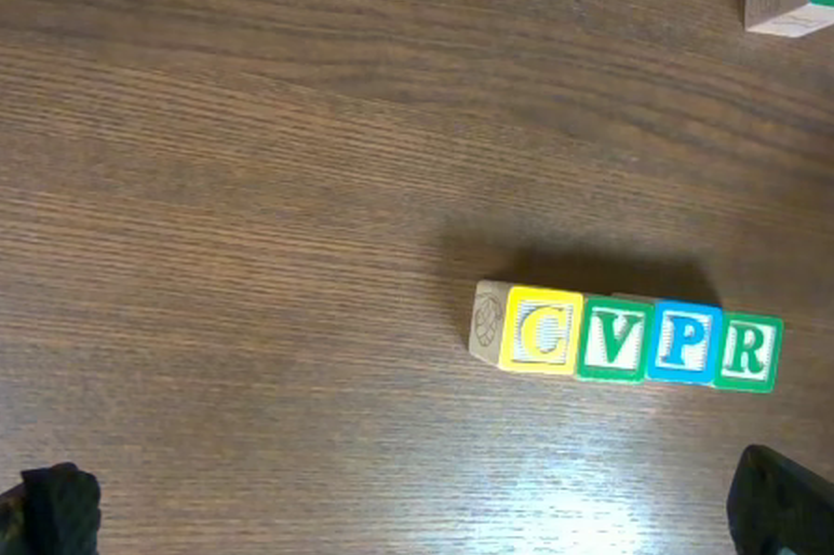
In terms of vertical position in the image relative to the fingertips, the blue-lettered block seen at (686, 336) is further up.
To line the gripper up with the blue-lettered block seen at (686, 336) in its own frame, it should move 11.0 cm right and 4.6 cm down.
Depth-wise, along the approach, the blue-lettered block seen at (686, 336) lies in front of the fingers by 12.5 cm.
